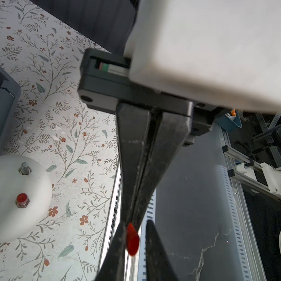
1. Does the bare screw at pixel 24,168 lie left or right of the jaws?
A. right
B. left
B.
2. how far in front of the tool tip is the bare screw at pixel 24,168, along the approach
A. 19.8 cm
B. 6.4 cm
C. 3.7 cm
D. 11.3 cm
D.
